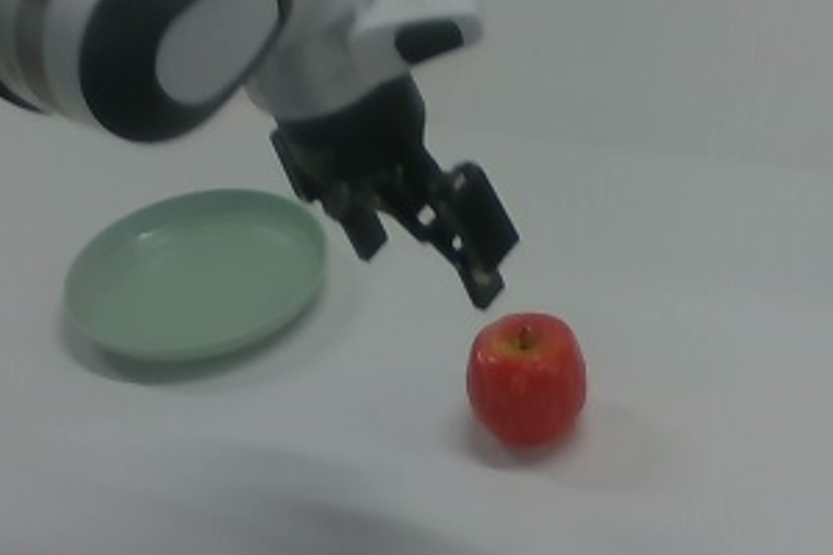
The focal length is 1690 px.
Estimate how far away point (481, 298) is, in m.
0.931
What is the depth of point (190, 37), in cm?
72.1
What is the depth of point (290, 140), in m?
0.870
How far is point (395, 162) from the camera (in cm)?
86.8
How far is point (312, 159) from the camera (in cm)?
86.8
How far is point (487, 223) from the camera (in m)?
0.878
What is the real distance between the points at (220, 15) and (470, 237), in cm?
21.1
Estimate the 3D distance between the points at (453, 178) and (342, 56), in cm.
9.8
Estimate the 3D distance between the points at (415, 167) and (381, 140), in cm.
3.1
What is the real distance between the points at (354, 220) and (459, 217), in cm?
12.7
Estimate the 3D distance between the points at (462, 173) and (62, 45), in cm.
23.9
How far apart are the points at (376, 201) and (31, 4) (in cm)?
24.2
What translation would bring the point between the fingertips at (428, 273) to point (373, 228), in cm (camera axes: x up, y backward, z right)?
2.5, -2.1, -3.2
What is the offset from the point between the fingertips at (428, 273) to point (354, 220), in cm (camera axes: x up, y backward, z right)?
3.0, -0.7, -4.3
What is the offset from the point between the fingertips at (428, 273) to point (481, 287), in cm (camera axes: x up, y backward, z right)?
-0.5, 4.9, 2.7
